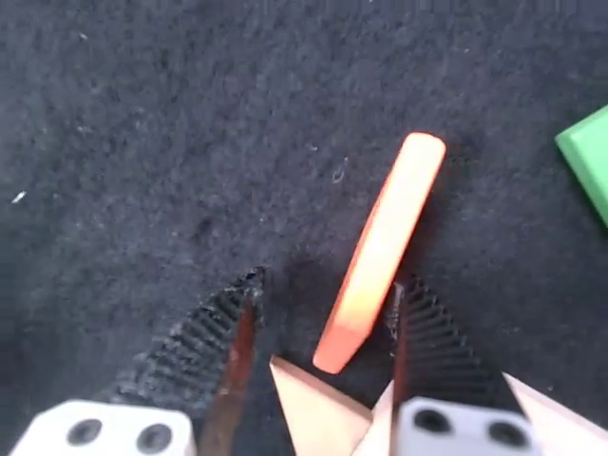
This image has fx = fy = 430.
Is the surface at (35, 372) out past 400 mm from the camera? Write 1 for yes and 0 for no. 0
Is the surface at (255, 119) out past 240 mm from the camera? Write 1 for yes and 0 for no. 0
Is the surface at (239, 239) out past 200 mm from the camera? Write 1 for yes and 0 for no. 0
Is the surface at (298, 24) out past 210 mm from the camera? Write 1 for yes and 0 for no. 0
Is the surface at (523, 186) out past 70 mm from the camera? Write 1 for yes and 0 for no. 1
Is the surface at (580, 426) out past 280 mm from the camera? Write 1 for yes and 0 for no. 0
